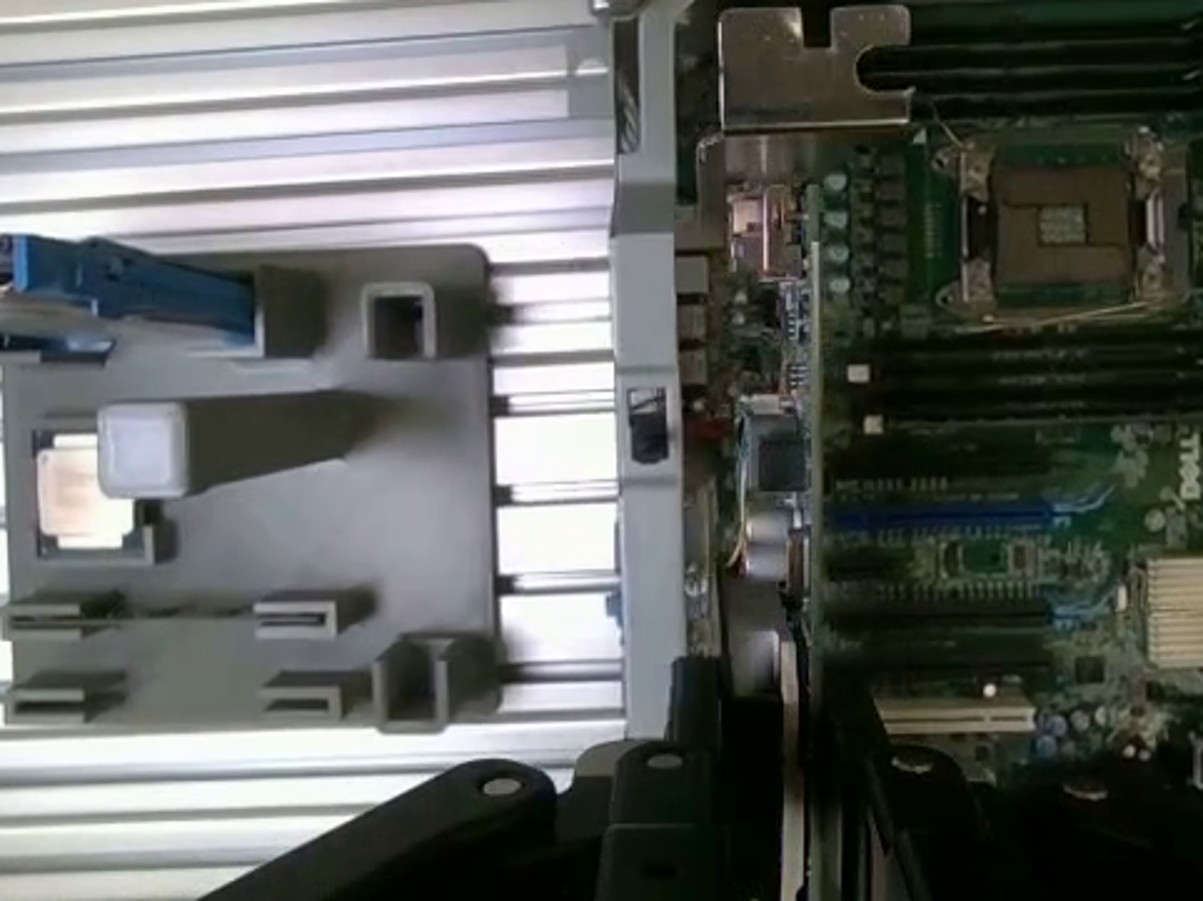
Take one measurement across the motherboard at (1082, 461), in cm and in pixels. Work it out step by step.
True size ≈ 30.4 cm
Edge pixels: (1060, 7), (1097, 752)
Size in the image = √((1097 − 1060)² + (752 − 7)²) = 746 px
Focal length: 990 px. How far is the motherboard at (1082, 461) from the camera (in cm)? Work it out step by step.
Depth = focal length × true size ÷ size in the image = 990 × 30.4 ÷ 746 = 40.3 cm
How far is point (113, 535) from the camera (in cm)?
42.1
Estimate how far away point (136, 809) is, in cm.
44.2
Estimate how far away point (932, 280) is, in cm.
40.0
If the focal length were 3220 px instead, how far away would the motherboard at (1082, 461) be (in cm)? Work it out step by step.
Depth = focal length × true size ÷ size in the image = 3220 × 30.4 ÷ 746 = 131.2 cm
